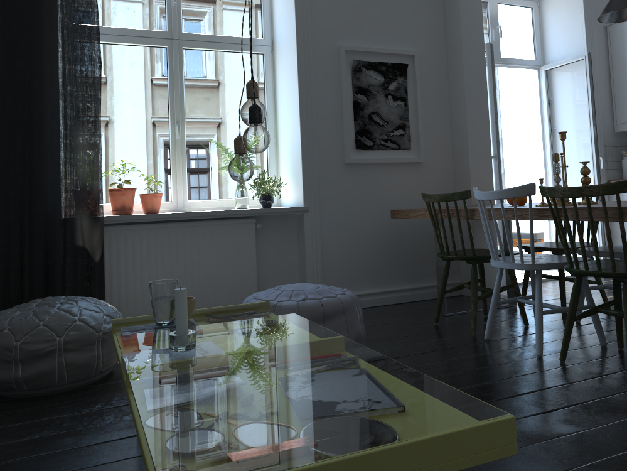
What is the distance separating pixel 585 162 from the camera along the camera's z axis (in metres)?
3.13

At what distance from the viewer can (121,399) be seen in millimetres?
2424

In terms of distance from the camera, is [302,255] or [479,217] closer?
[479,217]

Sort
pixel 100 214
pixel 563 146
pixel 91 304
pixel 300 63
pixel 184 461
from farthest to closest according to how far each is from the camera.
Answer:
pixel 184 461
pixel 300 63
pixel 100 214
pixel 563 146
pixel 91 304

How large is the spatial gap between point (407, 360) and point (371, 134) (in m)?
1.94

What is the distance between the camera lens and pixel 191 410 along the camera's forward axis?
914cm

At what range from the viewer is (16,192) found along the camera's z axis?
3145 millimetres

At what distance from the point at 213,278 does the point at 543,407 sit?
2.26 meters

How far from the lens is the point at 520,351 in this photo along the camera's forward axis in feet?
9.37

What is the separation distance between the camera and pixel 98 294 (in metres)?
3.31

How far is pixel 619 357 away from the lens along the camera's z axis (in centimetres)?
269

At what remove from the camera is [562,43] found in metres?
5.22

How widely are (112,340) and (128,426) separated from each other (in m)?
0.65

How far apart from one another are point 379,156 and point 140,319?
16.3 feet

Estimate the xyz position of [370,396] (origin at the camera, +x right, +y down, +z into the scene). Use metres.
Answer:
(0.84, 2.34, 8.43)

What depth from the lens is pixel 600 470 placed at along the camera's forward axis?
165 cm

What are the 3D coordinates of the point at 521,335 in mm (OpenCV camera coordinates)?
(1160, 553, 3167)

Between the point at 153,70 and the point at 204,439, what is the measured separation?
276 inches

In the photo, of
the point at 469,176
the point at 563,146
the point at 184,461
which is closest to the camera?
the point at 563,146

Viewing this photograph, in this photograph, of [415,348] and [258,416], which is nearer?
[415,348]

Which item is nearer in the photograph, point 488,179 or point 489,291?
point 489,291

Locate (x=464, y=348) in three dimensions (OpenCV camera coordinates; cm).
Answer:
(78, 58, 296)

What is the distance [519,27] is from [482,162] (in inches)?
471
